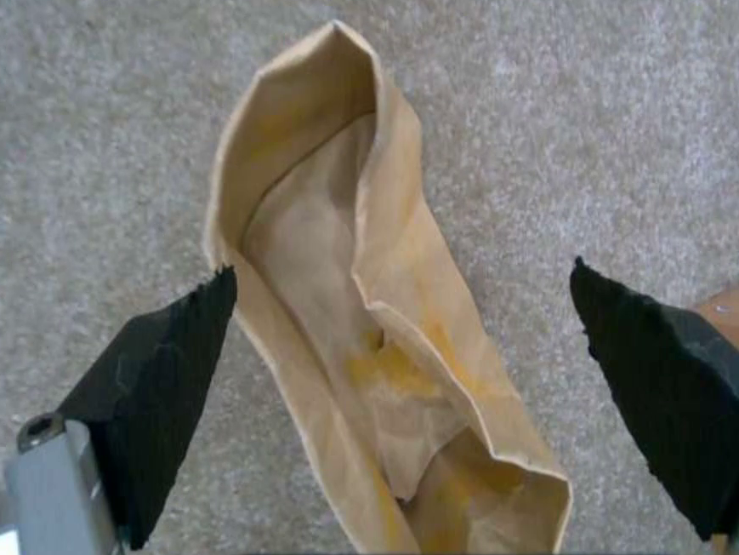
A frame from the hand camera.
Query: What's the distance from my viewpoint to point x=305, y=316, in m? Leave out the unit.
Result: 0.201
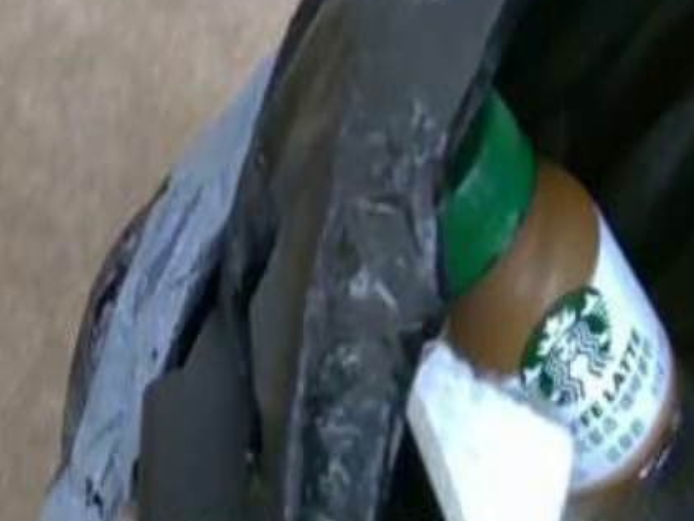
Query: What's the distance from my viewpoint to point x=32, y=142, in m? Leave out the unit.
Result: 0.443
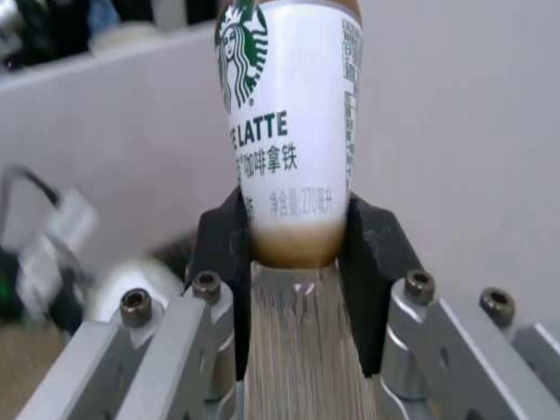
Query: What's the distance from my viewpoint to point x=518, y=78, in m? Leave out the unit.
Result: 0.551
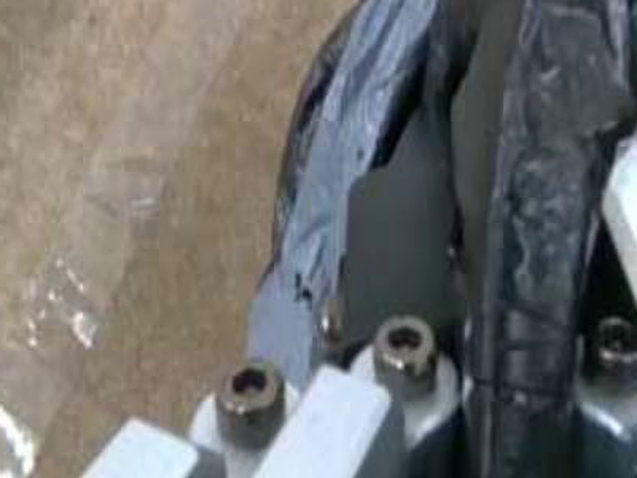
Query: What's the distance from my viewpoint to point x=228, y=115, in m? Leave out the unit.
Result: 0.549
